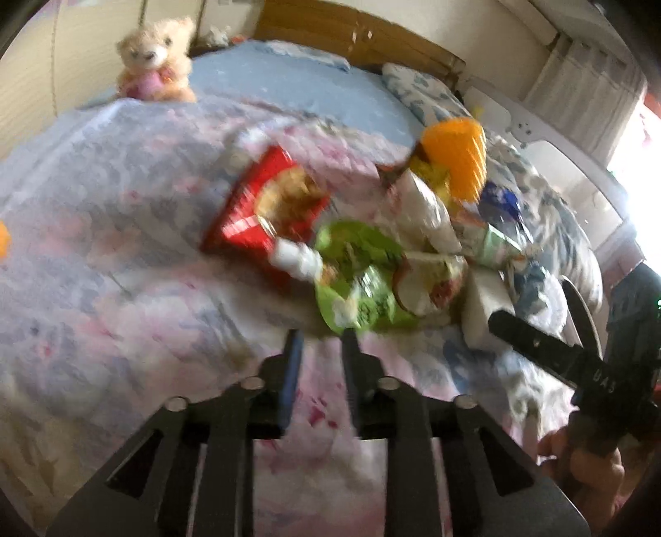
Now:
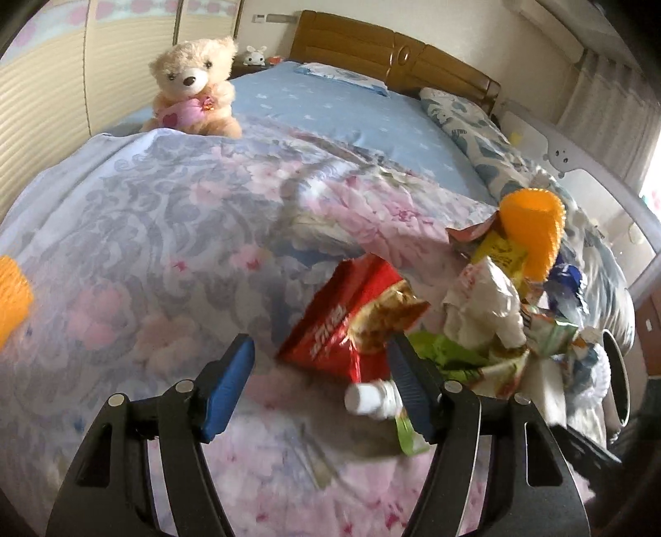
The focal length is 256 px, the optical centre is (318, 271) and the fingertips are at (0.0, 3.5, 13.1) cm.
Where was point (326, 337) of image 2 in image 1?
[235, 213]
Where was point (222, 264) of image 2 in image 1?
[167, 190]
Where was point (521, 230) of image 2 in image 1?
[441, 151]
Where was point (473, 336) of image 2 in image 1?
[406, 247]
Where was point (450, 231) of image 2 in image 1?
[379, 166]
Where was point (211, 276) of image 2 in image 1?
[157, 198]
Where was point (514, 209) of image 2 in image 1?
[433, 134]
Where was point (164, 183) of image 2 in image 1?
[124, 139]
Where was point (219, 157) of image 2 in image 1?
[172, 117]
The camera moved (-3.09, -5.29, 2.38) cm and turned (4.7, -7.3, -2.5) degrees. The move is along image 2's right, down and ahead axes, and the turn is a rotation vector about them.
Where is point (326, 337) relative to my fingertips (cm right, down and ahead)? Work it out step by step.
Match in image 1: (235, 213)
Lens distortion: small
Corrected for the turn = (235, 213) rotated by (-4.7, 7.3, 2.5) degrees = (273, 234)
Disparity in y = 234 − 337 = -103 px
Pixels from centre = 234 − 271 = -37 px
Depth = (focal length × move down − pixels from centre × move ahead) ÷ disparity = (256 × (-5.29) − (-37) × 2.38) ÷ (-103) = (-1354.24 − (-88.06)) ÷ (-103) = -1266.18 ÷ (-103) = 12.3 cm
Right of the camera = (x − centre x) × depth ÷ focal length = (326 − 318) × 12.3 ÷ 256 = 0.4 cm
Down from the camera = (y − centre y) × depth ÷ focal length = (337 − 271) × 12.3 ÷ 256 = 3.2 cm
Offset = (right, down, depth) − fingertips = (0.4, 3.2, 12.3) − (0.0, 3.5, 13.1) = (0.4, -0.3, -0.8) cm
Between the fingers? yes
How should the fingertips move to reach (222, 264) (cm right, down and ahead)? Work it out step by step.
Match in image 1: (167, 190)
Lens distortion: too large to triangulate
Estimated depth ≈ 17.5 cm
Right of the camera ≈ -6.9 cm
Down from the camera ≈ -0.5 cm
Offset = (right, down, depth) − fingertips = (-6.9, -0.5, 17.5) − (0.0, 3.5, 13.1) = (-6.9, -4.0, 4.4) cm
Between the fingers? no
